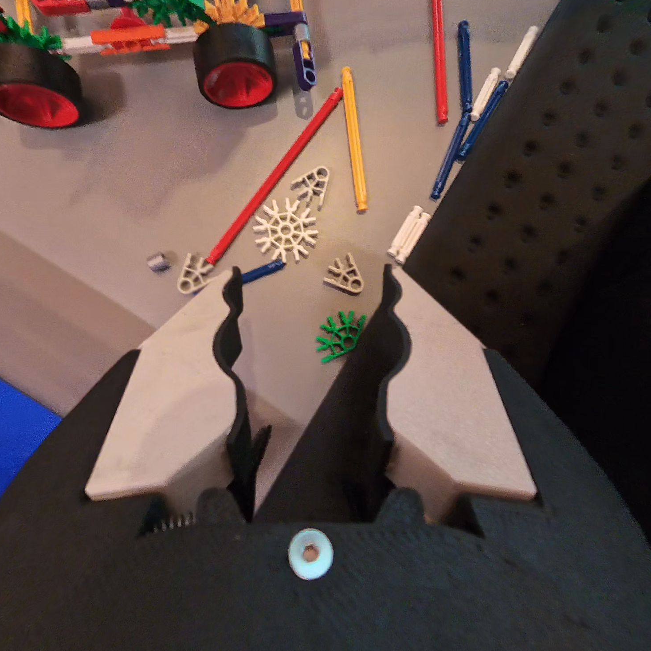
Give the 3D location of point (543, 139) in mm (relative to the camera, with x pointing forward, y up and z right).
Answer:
(203, 107, 124)

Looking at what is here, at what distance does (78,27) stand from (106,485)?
269 mm

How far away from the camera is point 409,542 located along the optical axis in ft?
0.172

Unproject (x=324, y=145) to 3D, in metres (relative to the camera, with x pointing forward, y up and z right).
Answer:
(0.213, 0.111, -0.001)

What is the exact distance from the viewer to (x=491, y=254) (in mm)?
203

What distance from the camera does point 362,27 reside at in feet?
0.696

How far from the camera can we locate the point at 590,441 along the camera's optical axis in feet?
0.571

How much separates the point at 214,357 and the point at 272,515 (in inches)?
5.94

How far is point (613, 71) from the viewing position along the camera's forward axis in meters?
0.204

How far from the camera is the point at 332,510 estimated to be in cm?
20.0

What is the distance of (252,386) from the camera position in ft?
0.701

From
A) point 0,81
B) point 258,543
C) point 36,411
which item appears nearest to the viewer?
point 258,543

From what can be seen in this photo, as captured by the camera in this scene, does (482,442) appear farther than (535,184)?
No

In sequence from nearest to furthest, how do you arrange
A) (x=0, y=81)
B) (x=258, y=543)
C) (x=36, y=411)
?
(x=258, y=543), (x=0, y=81), (x=36, y=411)

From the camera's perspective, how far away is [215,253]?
0.671 feet

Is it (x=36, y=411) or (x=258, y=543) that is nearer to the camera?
(x=258, y=543)

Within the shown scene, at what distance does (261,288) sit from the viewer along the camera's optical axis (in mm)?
212

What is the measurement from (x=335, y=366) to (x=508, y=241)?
0.122m

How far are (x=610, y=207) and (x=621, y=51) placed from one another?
0.091 m

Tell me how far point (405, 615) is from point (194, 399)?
53 mm

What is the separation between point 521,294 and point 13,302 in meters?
0.291

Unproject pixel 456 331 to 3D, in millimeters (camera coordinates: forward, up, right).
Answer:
(98, -1, 35)

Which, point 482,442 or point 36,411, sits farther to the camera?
point 36,411
